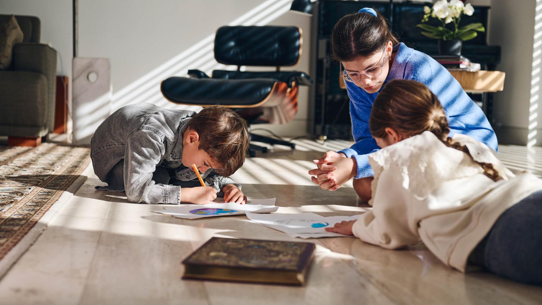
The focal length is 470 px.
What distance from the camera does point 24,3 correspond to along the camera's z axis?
149 inches

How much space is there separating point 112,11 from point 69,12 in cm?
33

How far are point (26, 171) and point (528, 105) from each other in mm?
3321

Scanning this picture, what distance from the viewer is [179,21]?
13.4 ft

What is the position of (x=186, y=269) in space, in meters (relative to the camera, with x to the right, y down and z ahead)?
(-0.13, 0.19, 0.75)

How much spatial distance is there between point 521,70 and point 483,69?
26 cm

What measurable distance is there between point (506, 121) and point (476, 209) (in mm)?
3364

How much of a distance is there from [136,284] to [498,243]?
0.59m

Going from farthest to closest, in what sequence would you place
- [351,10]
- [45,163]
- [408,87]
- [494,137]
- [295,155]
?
[351,10]
[295,155]
[45,163]
[494,137]
[408,87]

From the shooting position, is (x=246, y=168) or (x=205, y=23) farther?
(x=205, y=23)

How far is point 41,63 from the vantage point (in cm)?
300

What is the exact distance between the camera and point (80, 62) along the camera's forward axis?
3135 mm

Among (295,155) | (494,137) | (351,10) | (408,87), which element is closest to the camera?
(408,87)

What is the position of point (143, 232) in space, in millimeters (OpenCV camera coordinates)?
(-283, 178, 1045)

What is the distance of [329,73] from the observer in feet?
12.7

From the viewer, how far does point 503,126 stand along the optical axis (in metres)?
3.82

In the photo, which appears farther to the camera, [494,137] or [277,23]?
[277,23]

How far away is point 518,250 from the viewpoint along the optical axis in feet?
2.50

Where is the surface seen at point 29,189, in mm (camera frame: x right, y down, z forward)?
(-763, 116, 1492)

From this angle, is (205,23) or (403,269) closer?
(403,269)

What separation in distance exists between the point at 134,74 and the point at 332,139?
5.83 feet

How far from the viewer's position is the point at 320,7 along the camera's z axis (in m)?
3.78

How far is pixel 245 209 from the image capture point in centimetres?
128
